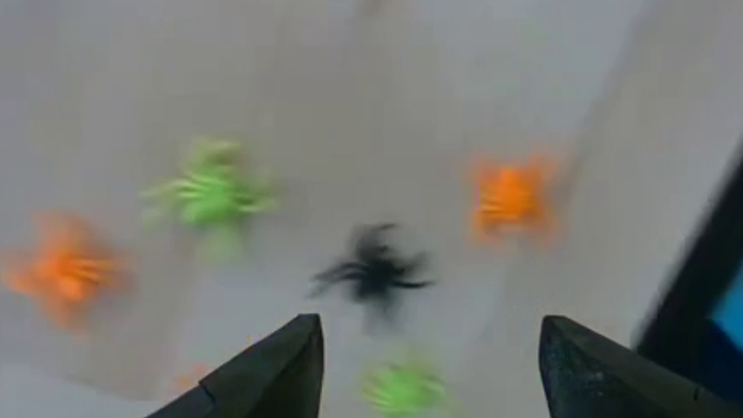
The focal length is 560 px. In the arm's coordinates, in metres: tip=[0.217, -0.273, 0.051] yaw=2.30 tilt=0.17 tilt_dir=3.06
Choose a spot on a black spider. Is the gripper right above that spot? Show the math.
Black spider: at (375, 269)
Going straight down, the gripper lands at: (395, 264)
Error right in the picture: about -0.006 m
Error up in the picture: about -0.002 m
Picture right, in the arm's axes = (cos(yaw), sin(yaw)) = (cos(2.30), sin(2.30)) = (-0.666, 0.746)
Picture up, in the arm's axes = (-sin(yaw), cos(yaw)) = (-0.746, -0.666)
Move = error right * picture right + error up * picture up = -0.006 * (-0.666, 0.746) + (-0.002) * (-0.746, -0.666) = (0.005, -0.003) m
Target = tip + move = (0.217, -0.273) + (0.005, -0.003) = (0.222, -0.276) m
Length of the move = sqrt(0.005^2 + (-0.003)^2) = 0.006 m
Lined up (within 0.02 m)? 0.006 < 0.02, so yes
